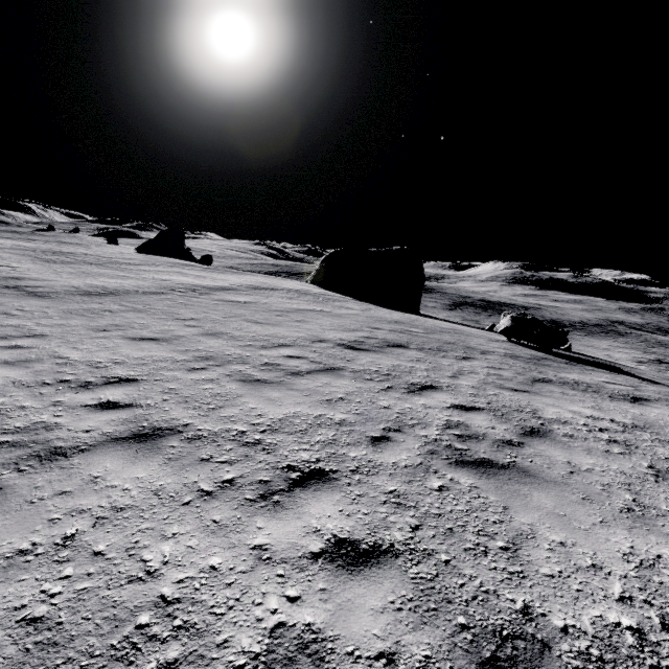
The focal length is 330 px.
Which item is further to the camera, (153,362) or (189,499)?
(153,362)

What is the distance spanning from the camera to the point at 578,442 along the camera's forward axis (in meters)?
5.32

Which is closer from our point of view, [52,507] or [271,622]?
[271,622]

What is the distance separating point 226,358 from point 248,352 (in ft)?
2.24

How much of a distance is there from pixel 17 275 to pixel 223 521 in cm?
2145

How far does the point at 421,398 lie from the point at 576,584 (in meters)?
3.81

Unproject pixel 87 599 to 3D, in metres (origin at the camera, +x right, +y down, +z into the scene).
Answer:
(-1.64, 1.76, 2.22)

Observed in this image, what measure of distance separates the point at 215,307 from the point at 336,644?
13.3 m

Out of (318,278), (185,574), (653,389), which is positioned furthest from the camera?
(318,278)

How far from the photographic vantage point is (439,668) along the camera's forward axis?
80.3 inches

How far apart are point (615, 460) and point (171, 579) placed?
5825 millimetres

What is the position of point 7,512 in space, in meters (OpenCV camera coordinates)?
(-2.79, 1.52, 2.86)

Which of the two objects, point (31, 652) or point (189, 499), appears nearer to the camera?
point (31, 652)

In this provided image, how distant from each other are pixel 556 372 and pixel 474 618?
9752 millimetres

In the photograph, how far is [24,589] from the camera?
2.25m

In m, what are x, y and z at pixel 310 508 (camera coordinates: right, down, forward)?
(-0.23, 1.69, 3.24)

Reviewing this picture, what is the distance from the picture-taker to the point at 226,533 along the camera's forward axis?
285 centimetres

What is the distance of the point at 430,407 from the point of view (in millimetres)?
6070

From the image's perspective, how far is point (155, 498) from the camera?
3.19 m

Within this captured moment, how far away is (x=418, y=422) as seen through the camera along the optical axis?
17.6 feet

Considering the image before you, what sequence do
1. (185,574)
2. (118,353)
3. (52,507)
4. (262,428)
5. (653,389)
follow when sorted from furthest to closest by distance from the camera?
(653,389), (118,353), (262,428), (52,507), (185,574)

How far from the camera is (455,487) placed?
3801mm

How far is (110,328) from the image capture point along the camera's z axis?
9.29 metres
